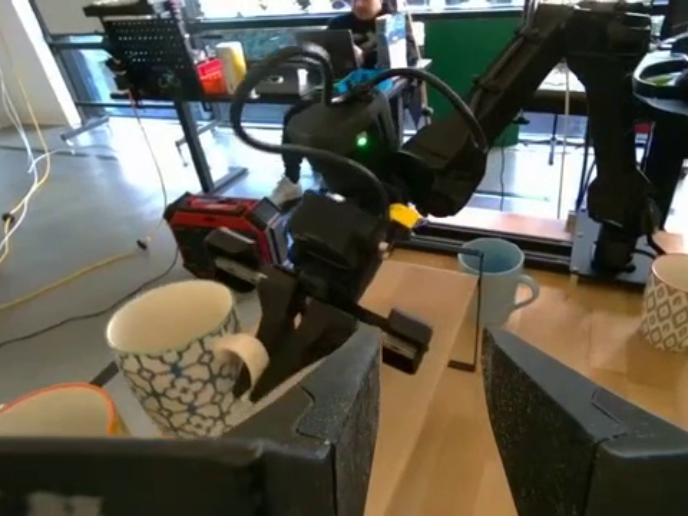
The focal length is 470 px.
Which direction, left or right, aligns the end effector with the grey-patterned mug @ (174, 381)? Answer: left
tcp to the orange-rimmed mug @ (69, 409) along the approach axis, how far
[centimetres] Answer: 13.0
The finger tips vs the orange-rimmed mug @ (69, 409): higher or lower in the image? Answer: higher
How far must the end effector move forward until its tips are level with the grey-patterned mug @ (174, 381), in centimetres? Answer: 15.4
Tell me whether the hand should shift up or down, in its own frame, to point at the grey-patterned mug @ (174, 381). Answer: down
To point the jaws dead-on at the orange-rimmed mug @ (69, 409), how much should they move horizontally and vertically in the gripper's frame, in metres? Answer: left 0.199, down 0.119
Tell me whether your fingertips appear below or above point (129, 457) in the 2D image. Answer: above
